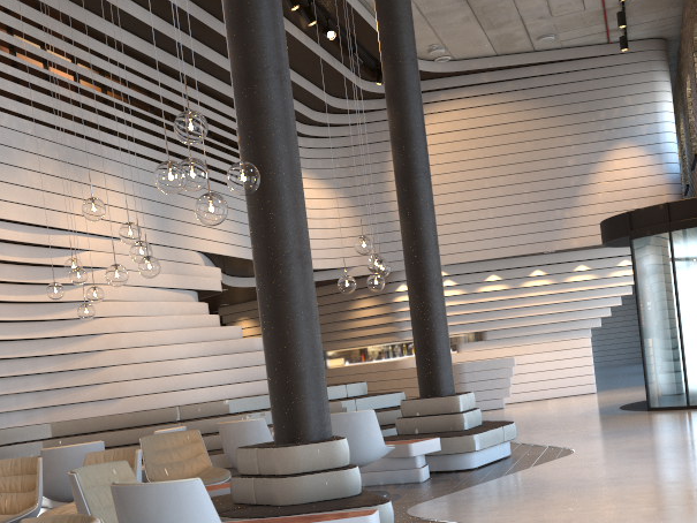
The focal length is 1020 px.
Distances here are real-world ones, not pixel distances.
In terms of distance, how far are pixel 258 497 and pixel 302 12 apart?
30.6 feet

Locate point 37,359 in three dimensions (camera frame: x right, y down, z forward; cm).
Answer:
(-327, 102, 1048)

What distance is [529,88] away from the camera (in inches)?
738

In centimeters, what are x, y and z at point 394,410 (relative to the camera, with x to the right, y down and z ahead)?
(55, 176, 1197)

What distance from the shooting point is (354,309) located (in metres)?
19.9

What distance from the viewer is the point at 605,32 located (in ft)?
59.2

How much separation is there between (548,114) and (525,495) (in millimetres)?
12042

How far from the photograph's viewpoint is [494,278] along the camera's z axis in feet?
63.0

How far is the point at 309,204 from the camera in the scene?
723 inches

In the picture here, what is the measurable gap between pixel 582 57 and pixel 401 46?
28.2 feet

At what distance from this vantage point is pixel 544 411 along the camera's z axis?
16.4 metres

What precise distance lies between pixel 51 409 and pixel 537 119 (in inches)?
440

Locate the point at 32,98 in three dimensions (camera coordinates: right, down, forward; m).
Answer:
(-3.16, -1.62, 10.30)

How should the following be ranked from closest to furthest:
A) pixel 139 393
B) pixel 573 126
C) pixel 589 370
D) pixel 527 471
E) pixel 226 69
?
pixel 527 471 < pixel 139 393 < pixel 226 69 < pixel 573 126 < pixel 589 370

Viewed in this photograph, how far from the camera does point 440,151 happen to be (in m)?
18.8

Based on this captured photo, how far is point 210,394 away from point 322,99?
7.36m

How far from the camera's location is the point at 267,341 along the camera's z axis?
6394 millimetres

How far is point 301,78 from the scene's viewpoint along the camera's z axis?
54.5 ft

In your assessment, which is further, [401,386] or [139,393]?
[401,386]

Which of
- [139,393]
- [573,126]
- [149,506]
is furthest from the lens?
[573,126]

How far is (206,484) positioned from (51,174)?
4.11m

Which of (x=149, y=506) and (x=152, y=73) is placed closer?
(x=149, y=506)

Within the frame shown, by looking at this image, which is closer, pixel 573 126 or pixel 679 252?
pixel 679 252
